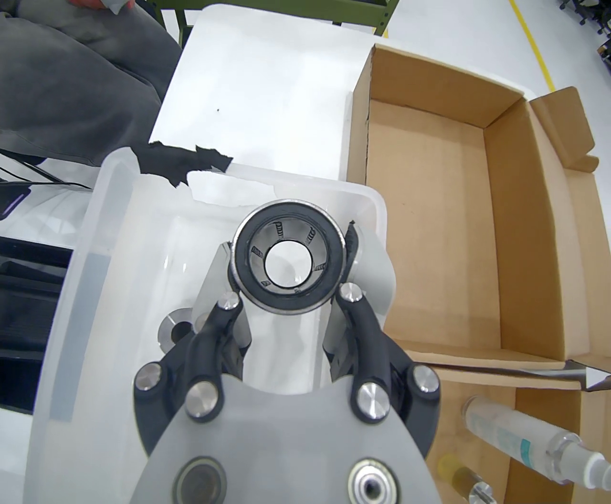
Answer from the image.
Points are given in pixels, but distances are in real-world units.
Point (515, 437) and point (110, 274) sit about 0.396 m from each other.
From where the picture was taken, point (515, 437) is about 0.166 m away.
The camera sees point (249, 135) at a depth of 0.275 m.
A straight line from point (249, 135) to point (517, 124) would be 0.344 m long.
The camera sees point (421, 138) at a depth of 0.299 m.
The depth at point (517, 124) is 0.268 m.
